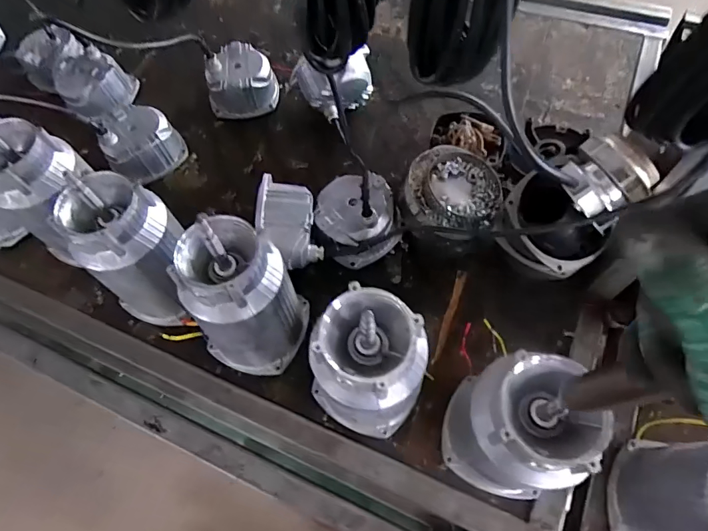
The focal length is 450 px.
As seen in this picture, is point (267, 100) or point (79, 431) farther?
point (79, 431)

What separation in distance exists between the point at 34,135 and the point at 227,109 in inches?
13.90

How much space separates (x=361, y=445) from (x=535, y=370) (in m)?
0.27

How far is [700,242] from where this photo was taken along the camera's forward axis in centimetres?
18.3

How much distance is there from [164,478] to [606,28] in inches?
62.84

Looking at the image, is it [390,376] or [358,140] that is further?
[358,140]

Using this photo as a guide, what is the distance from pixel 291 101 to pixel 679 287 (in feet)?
2.68

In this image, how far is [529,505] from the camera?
1.709ft

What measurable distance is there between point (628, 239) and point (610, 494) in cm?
45.7

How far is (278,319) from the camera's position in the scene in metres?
0.53

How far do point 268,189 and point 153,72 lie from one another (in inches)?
20.73

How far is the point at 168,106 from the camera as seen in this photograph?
87.4 cm

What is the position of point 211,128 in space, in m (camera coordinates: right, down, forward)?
(-0.269, -0.261, 0.844)

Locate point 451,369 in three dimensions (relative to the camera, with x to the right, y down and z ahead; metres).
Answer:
(0.131, 0.140, 0.600)

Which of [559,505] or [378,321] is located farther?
[559,505]

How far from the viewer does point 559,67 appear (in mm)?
879

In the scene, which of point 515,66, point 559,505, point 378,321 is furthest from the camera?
point 515,66

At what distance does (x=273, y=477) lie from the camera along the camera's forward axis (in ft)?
1.82

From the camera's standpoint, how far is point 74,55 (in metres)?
0.86

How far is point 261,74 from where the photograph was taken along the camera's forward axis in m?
0.82

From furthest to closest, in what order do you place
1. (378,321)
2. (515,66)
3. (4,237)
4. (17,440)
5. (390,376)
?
1. (17,440)
2. (515,66)
3. (4,237)
4. (378,321)
5. (390,376)

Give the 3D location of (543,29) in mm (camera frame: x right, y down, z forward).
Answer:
(389, -483, 911)

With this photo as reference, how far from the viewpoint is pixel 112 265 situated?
0.53 meters
